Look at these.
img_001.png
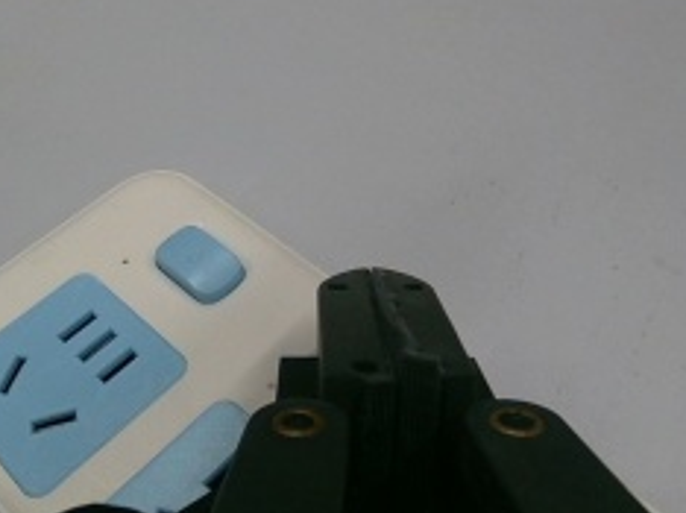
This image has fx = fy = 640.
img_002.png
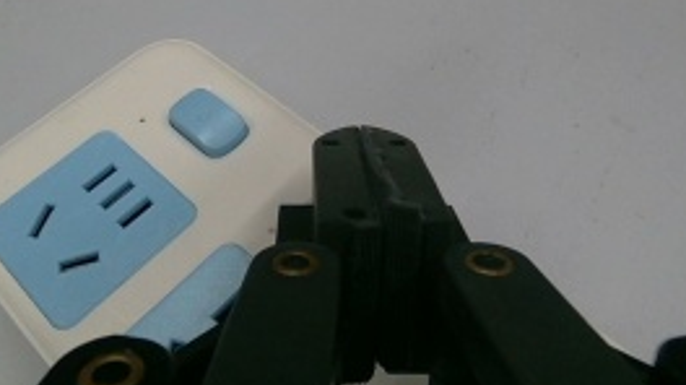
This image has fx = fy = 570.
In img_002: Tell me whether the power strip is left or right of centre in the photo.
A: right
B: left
B
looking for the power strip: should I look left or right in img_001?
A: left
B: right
A
